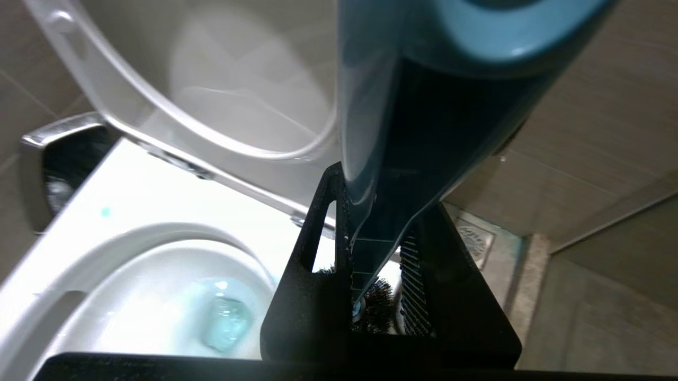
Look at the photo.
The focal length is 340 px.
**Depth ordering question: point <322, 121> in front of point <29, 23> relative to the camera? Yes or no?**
yes

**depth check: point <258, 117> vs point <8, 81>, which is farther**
point <8, 81>

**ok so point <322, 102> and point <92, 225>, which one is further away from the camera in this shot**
point <92, 225>

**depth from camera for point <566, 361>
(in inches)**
26.0 inches

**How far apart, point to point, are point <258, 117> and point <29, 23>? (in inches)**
21.6 inches

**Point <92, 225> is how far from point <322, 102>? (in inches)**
13.1 inches

